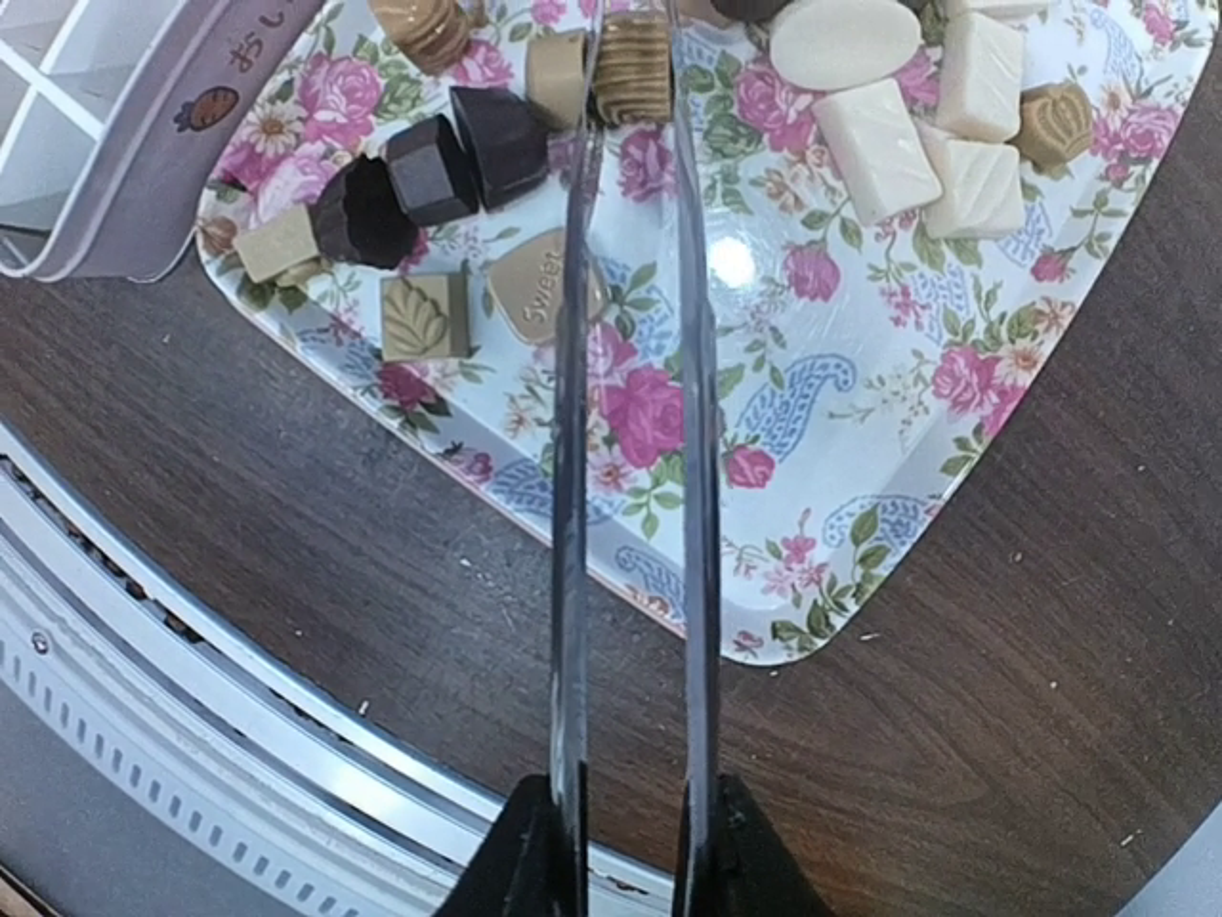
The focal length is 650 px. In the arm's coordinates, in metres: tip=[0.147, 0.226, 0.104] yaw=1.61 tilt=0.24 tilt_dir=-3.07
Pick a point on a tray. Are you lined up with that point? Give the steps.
Tray: at (884, 348)
Going straight down, the gripper lands at: (631, 611)
Error right in the picture: about 0.069 m
Error up in the picture: about 0.068 m
Picture right, in the arm's axes = (cos(yaw), sin(yaw)) = (cos(1.61), sin(1.61)) = (-0.039, 0.999)
Picture up, in the arm's axes = (-sin(yaw), cos(yaw)) = (-0.999, -0.039)
Move = error right * picture right + error up * picture up = 0.069 * (-0.039, 0.999) + 0.068 * (-0.999, -0.039) = (-0.071, 0.066) m
New position = tip + move = (0.147, 0.226) + (-0.071, 0.066) = (0.076, 0.292) m
Length of the move = sqrt((-0.071)^2 + 0.066^2) = 0.097 m
Lined up (within 0.02 m)? 0.097 >= 0.02, so no
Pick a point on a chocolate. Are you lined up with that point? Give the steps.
Chocolate: at (503, 132)
Going straight down, the gripper lands at: (631, 611)
Error right in the picture: about -0.026 m
Error up in the picture: about 0.117 m
Picture right, in the arm's axes = (cos(yaw), sin(yaw)) = (cos(1.61), sin(1.61)) = (-0.039, 0.999)
Picture up, in the arm's axes = (-sin(yaw), cos(yaw)) = (-0.999, -0.039)
Move = error right * picture right + error up * picture up = -0.026 * (-0.039, 0.999) + 0.117 * (-0.999, -0.039) = (-0.116, -0.031) m
New position = tip + move = (0.147, 0.226) + (-0.116, -0.031) = (0.031, 0.195) m
Length of the move = sqrt((-0.116)^2 + (-0.031)^2) = 0.120 m
Lined up (within 0.02 m)? 0.120 >= 0.02, so no
